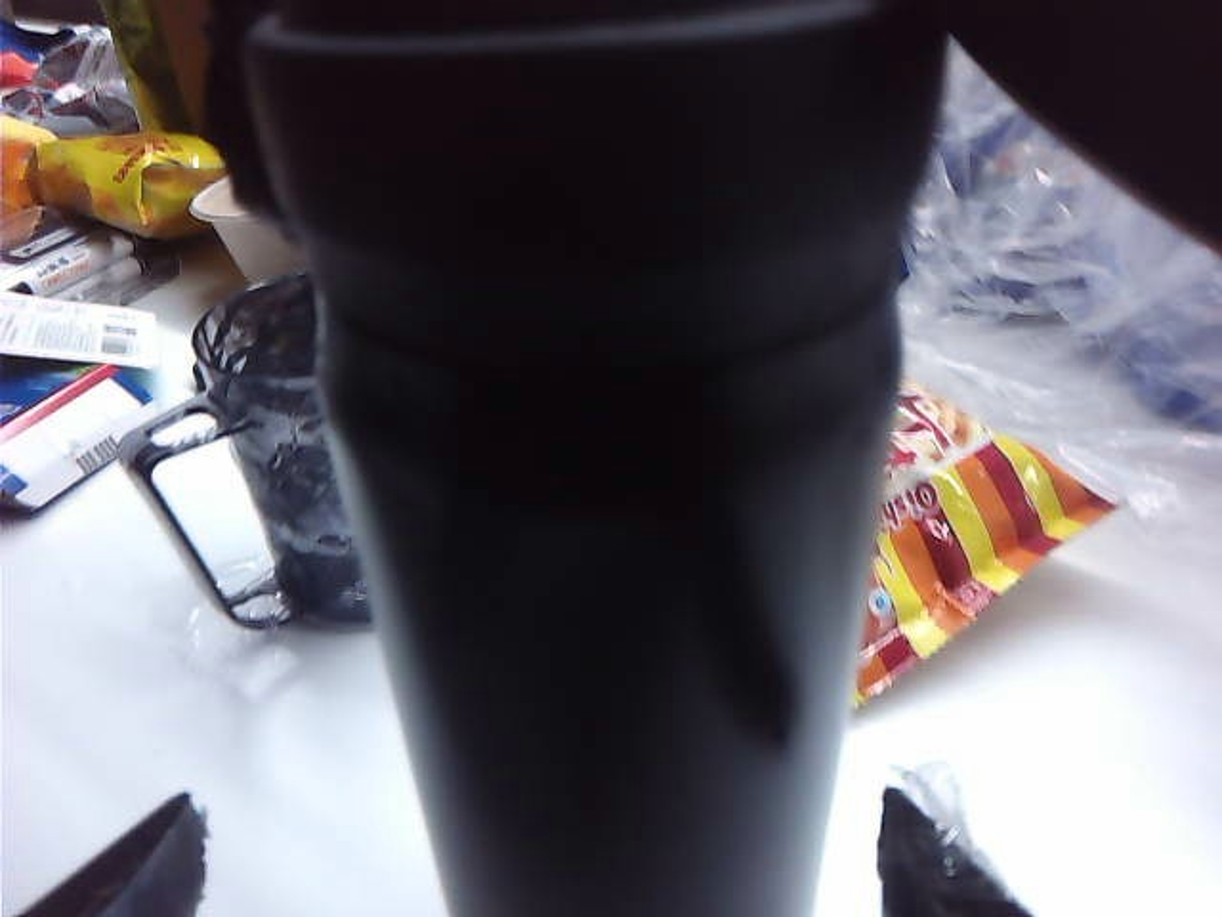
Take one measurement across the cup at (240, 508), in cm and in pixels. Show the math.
Physical size ≈ 10.0 cm
Opposite edges: (207, 314), (261, 625)
Apparent size = √((261 − 207)² + (625 − 314)²) = 316 px
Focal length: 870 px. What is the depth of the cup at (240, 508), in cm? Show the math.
Distance from the camera = focal length × physical size ÷ apparent size = 870 × 10.0 ÷ 316 = 27.5 cm
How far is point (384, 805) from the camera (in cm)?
23.5
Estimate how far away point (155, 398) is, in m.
0.40
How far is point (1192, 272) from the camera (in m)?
0.30
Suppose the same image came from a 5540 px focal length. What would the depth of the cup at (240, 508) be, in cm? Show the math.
Distance from the camera = focal length × physical size ÷ apparent size = 5540 × 10.0 ÷ 316 = 175.3 cm
